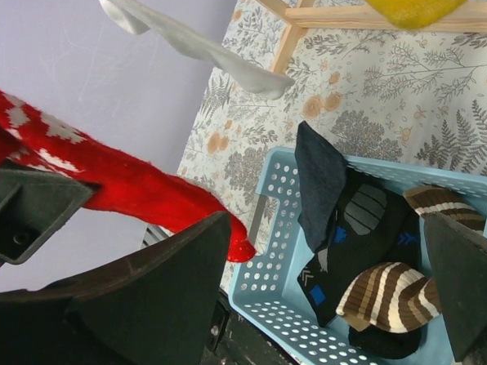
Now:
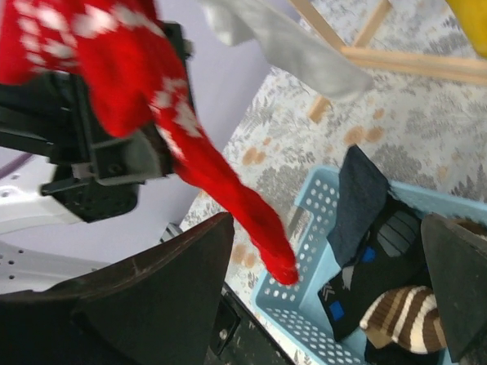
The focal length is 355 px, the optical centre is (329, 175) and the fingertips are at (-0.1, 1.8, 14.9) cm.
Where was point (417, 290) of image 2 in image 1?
[390, 267]
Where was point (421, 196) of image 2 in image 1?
[382, 168]
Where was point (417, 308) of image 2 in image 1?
[392, 287]
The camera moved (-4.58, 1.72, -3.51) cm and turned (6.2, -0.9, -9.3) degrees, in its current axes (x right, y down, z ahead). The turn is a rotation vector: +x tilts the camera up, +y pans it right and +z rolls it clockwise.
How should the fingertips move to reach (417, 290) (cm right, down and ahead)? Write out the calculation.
In image 1: (390, 267)
Lens distortion: small
Corrected for the turn = (390, 267) rotated by (-6.2, 0.9, 9.3) degrees = (379, 319)
Parallax in x = 379 - 417 = -38 px
Pixels from centre = 379 - 329 = 50 px
Depth = (focal length · move right - pixels from centre · move ahead) / parallax = (355 · (-4.58) - 50 · (-3.51)) / (-38) = (-1625.9 - (-175.5)) / (-38) = -1450.4 / (-38) = 38.2 cm
Right of the camera = (x - centre x) · depth / focal length = (417 - 329) · 38.2 / 355 = 9.5 cm
Down from the camera = (y - centre y) · depth / focal length = (290 - 175) · 38.2 / 355 = 12.4 cm
Offset = (right, down, depth) - fingertips = (9.5, 12.4, 38.2) - (-0.1, 1.8, 14.9) = (9.6, 10.6, 23.3) cm
If I closed now, would that point be between the fingertips? no
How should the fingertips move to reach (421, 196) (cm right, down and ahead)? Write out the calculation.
In image 1: (382, 168)
Lens distortion: small
Corrected for the turn = (382, 168) rotated by (-6.2, 0.9, 9.3) degrees = (385, 216)
Parallax in x = 385 - 421 = -36 px
Pixels from centre = 385 - 329 = 56 px
Depth = (focal length · move right - pixels from centre · move ahead) / parallax = (355 · (-4.58) - 56 · (-3.51)) / (-36) = (-1625.9 - (-196.56)) / (-36) = -1429.34 / (-36) = 39.7 cm
Right of the camera = (x - centre x) · depth / focal length = (421 - 329) · 39.7 / 355 = 10.3 cm
Down from the camera = (y - centre y) · depth / focal length = (196 - 175) · 39.7 / 355 = 2.3 cm
Offset = (right, down, depth) - fingertips = (10.3, 2.3, 39.7) - (-0.1, 1.8, 14.9) = (10.4, 0.5, 24.8) cm
If I closed now, would that point be between the fingertips? no
